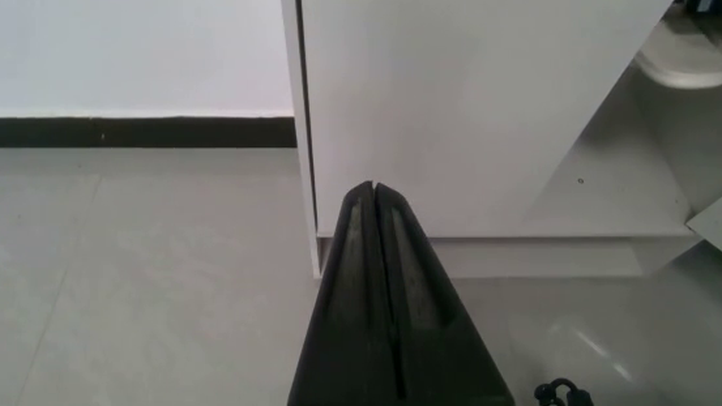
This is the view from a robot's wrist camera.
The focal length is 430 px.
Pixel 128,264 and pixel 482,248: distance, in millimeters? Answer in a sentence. The distance separating pixel 128,264 and pixel 482,248 is roughly 445 mm.
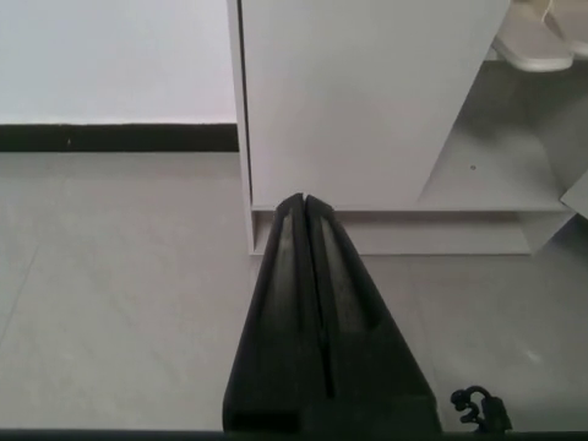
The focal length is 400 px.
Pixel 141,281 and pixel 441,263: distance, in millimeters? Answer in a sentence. The distance separating pixel 141,281 and pixel 441,263 is roughly 429 mm.
